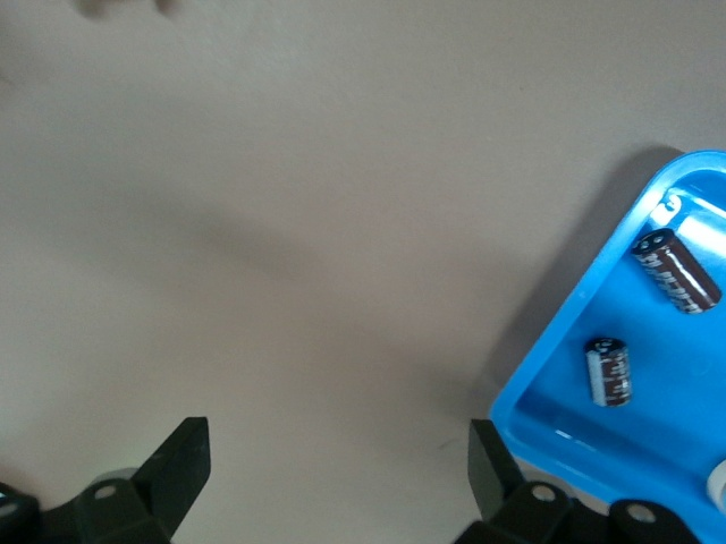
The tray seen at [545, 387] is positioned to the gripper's right.
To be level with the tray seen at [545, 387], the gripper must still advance 20.1cm.
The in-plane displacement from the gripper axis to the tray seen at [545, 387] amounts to 16.0cm to the right and 4.8cm down.
